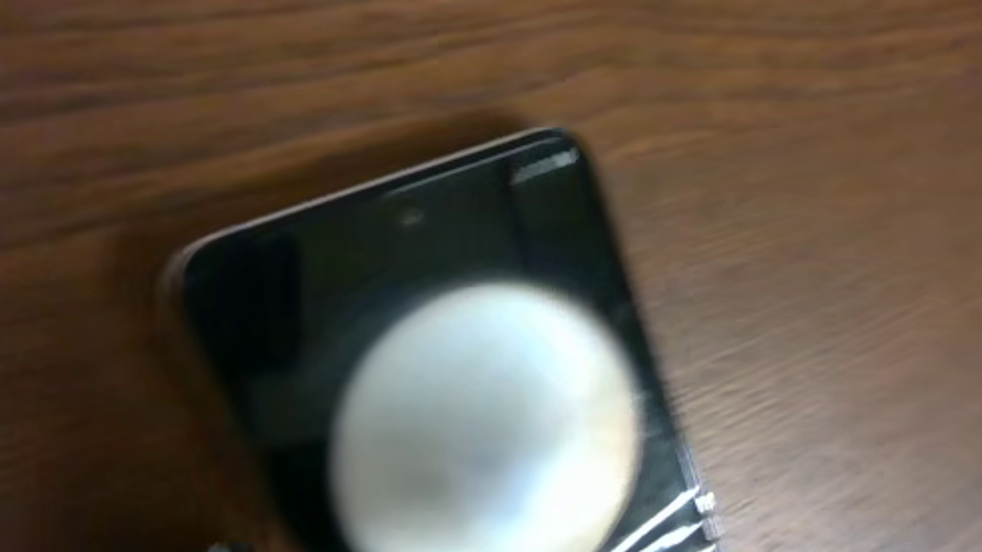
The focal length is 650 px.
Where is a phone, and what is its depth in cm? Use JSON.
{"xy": [297, 281], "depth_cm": 9.0}
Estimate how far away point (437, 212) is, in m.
0.099
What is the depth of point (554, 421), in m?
0.113
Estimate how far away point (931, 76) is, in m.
0.171
